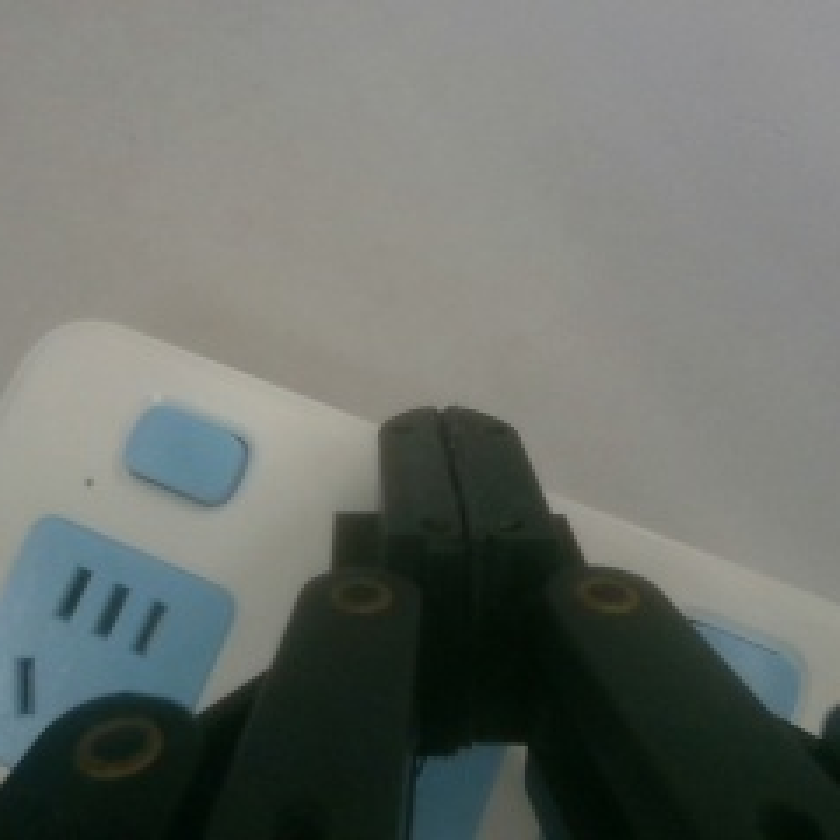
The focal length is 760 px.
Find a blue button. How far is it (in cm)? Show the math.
Position in the image: (183, 453)
Edge pixels: (131, 430), (244, 478)
Apparent span = sqrt((244 - 131)^2 + (478 - 430)^2) = 123 px
Real span ≈ 1.9 cm
Depth = focal length * real span / apparent span = 760 * 1.9 / 123 = 11.7 cm
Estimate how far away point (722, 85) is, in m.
0.162
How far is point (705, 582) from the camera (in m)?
0.110
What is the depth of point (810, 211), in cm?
15.4
